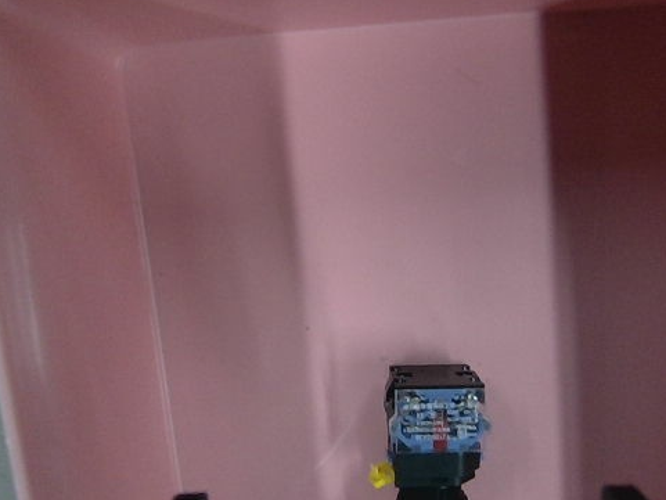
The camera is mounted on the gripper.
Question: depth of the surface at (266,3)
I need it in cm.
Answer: Around 20.7 centimeters.

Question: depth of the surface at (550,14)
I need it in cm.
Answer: Around 24.0 centimeters.

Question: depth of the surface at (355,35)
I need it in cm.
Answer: Around 24.0 centimeters.

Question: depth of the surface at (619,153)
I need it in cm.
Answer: Around 24.6 centimeters.

